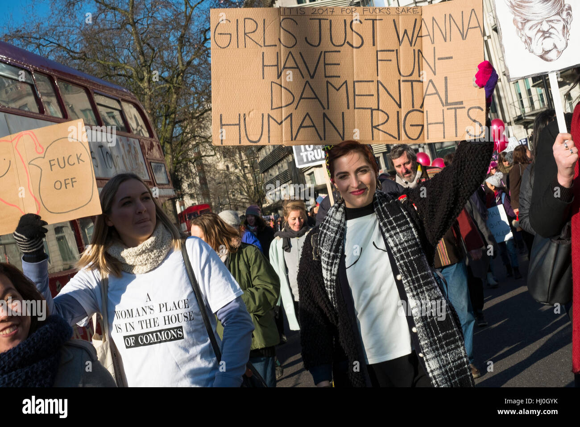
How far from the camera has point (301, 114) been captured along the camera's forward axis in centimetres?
320

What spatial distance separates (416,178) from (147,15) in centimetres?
1865

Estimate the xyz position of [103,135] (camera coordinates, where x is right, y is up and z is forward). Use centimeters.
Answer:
(-261, 110, 841)

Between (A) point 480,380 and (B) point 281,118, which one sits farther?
(A) point 480,380

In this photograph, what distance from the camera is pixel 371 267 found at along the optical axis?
110 inches

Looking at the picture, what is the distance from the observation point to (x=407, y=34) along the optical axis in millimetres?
3123

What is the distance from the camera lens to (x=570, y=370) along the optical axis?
4.97m

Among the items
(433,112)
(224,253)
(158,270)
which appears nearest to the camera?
(158,270)

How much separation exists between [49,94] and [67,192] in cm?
579

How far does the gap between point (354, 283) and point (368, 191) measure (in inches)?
17.3

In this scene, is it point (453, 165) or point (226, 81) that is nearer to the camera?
point (453, 165)

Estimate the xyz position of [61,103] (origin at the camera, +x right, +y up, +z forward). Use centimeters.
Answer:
(-321, 154, 844)

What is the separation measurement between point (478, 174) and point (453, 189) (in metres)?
0.12

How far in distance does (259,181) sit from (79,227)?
5235 centimetres

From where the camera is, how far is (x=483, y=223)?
7.00 metres

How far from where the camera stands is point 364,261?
111 inches

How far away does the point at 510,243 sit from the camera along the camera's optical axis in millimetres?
9945

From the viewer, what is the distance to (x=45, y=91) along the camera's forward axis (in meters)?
8.15

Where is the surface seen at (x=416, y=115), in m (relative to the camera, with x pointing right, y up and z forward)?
(0.66, 0.51, 3.14)

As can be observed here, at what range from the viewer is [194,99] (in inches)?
886

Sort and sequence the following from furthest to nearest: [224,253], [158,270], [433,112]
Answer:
[224,253], [433,112], [158,270]

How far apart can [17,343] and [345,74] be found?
2.04 meters

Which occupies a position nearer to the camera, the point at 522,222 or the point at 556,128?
the point at 556,128
